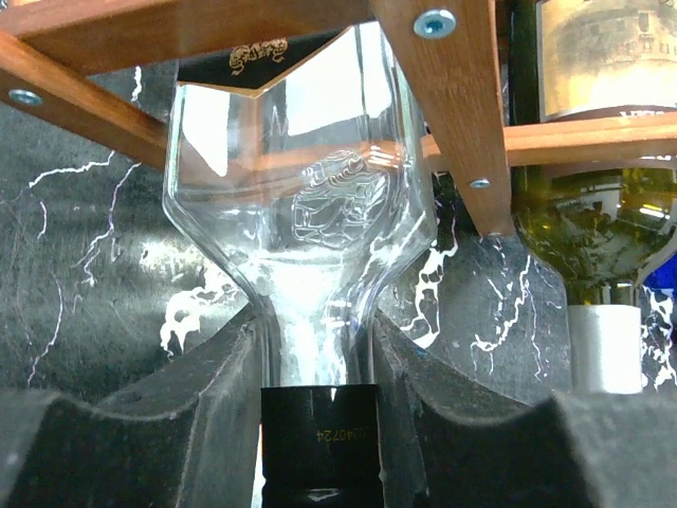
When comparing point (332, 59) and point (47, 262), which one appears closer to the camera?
point (332, 59)

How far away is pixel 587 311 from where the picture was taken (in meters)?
0.203

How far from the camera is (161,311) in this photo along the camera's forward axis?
20.3cm

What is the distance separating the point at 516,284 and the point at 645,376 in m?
0.140

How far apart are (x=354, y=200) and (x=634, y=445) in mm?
87

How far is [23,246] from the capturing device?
182 millimetres

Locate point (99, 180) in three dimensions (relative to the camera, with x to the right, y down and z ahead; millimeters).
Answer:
(-106, -33, 198)

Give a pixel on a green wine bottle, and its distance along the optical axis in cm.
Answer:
(606, 222), 19.6 cm

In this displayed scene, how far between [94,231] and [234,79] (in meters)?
0.114

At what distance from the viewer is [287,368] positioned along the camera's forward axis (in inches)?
4.44

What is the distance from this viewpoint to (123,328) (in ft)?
0.640

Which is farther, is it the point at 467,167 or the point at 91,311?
the point at 91,311

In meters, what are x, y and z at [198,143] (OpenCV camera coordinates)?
(-0.037, -0.029, 0.119)

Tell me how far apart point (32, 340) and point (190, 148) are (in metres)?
0.122

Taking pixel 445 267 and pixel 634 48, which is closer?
pixel 634 48

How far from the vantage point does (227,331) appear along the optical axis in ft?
0.371

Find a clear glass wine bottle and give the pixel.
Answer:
(299,211)

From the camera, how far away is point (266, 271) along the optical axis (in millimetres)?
115

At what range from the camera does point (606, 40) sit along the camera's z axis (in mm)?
195
